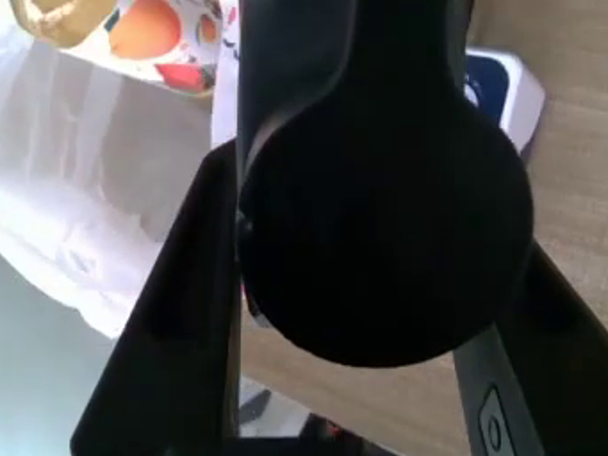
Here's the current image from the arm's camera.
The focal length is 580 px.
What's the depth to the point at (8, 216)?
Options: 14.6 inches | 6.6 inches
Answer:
14.6 inches
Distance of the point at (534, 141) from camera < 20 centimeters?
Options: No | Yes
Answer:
No
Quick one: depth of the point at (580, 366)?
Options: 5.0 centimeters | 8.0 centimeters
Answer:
8.0 centimeters
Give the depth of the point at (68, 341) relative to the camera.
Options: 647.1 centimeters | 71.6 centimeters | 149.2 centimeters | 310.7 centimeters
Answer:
149.2 centimeters
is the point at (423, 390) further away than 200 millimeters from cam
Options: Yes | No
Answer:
Yes
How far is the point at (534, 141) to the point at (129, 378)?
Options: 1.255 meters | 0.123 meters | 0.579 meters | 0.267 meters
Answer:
0.267 meters
